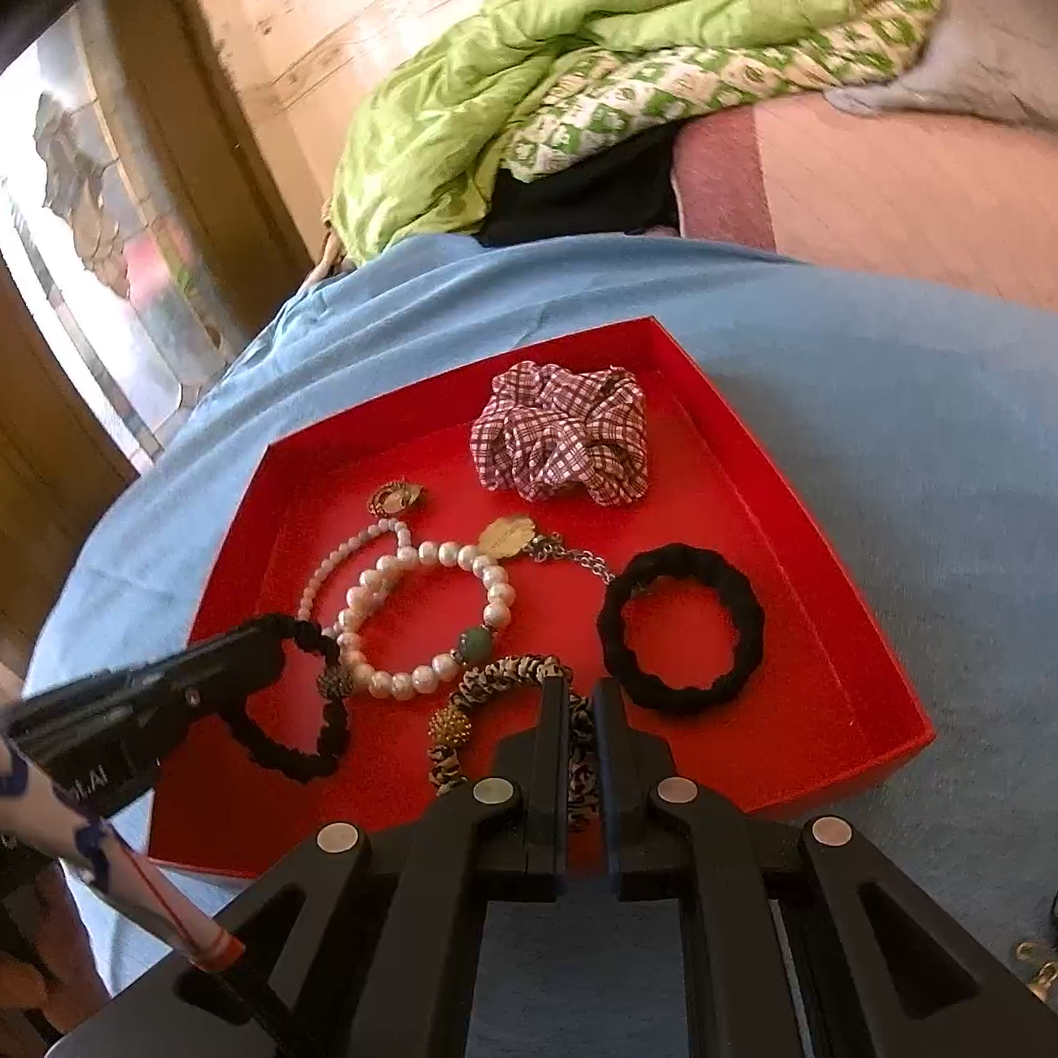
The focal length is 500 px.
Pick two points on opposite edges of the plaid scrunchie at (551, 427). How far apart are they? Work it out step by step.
True span: about 7.5 cm
Opposite edges: (472, 427), (645, 438)
Span in pixels = sqrt((645 - 472)^2 + (438 - 427)^2) = 173 px
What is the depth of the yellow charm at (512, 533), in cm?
20.8
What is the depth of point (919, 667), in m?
0.130
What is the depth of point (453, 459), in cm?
25.1
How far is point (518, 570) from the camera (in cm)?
19.3
